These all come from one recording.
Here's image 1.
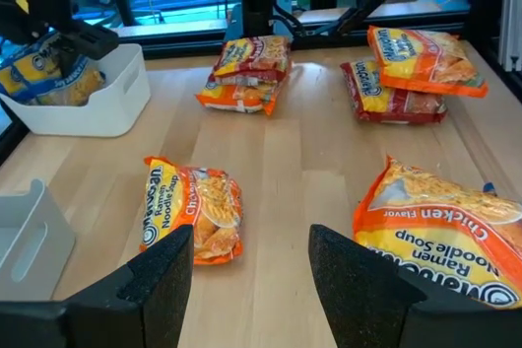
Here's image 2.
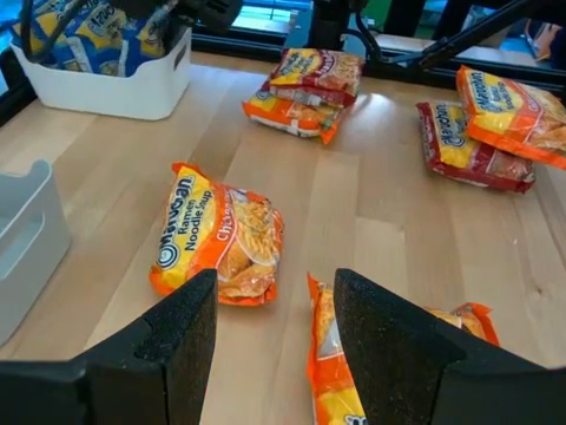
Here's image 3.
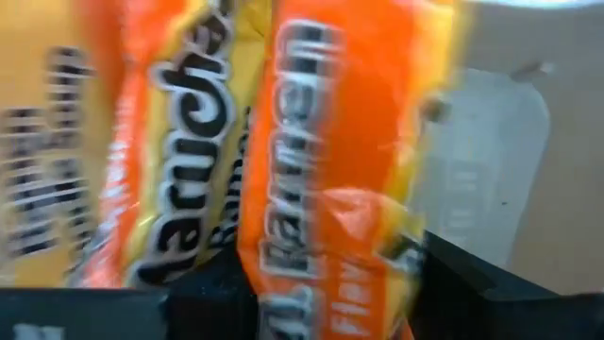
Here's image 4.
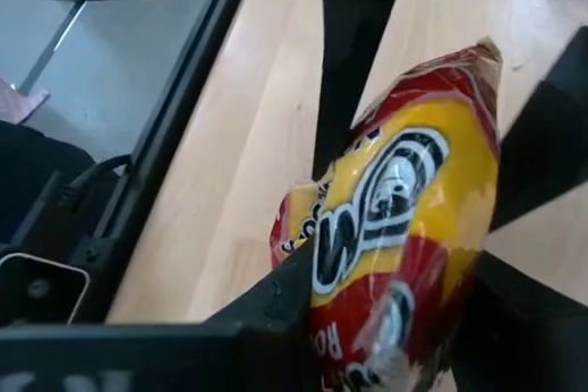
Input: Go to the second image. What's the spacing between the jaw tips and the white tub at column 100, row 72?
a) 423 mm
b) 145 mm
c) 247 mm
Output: a) 423 mm
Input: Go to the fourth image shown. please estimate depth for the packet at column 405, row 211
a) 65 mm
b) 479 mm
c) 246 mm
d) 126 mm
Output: a) 65 mm
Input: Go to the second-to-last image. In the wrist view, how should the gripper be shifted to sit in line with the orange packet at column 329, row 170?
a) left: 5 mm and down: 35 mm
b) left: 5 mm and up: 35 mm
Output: b) left: 5 mm and up: 35 mm
